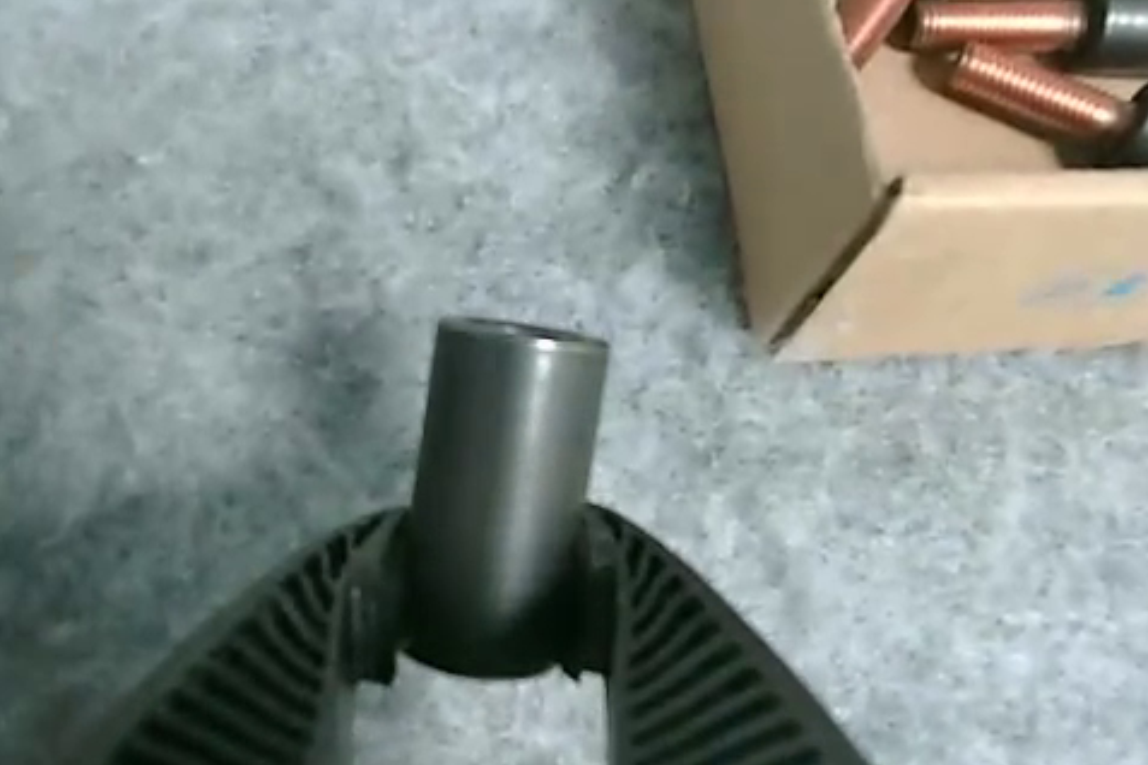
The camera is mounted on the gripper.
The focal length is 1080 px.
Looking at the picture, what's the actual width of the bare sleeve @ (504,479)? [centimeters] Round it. Best guess: 2 centimeters.
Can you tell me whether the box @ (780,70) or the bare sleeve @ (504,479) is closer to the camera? It's the bare sleeve.
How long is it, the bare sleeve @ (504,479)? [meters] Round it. Somewhere around 0.04 meters.
